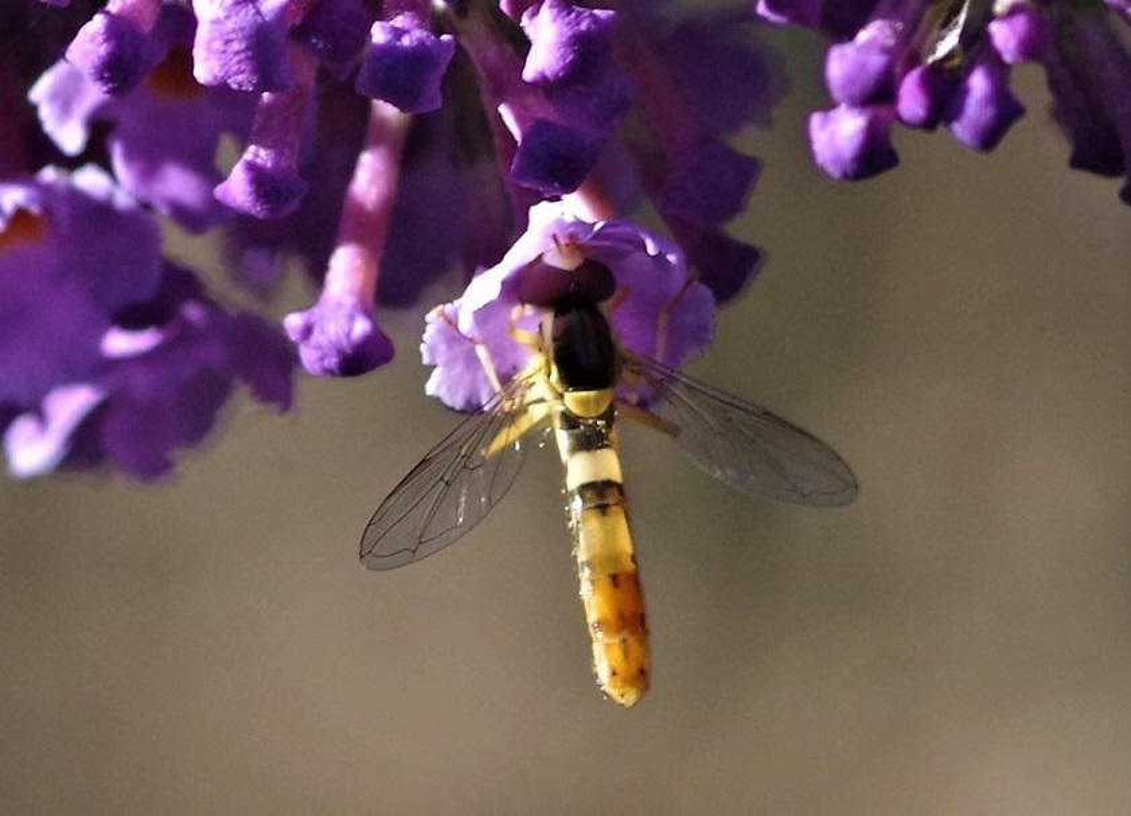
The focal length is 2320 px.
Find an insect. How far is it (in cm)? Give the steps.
Position in the image: (595, 461)
Edge pixels: (377, 510), (821, 441)
Size in pixels = √((821 − 377)² + (510 − 441)²) = 449 px
Real size ≈ 1.1 cm
Distance from the camera = focal length × real size ÷ size in pixels = 2320 × 1.1 ÷ 449 = 5.7 cm
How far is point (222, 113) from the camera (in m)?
0.052
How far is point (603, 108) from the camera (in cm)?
4.6
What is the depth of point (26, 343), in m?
0.053
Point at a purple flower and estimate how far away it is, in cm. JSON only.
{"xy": [566, 243], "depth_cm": 4.9}
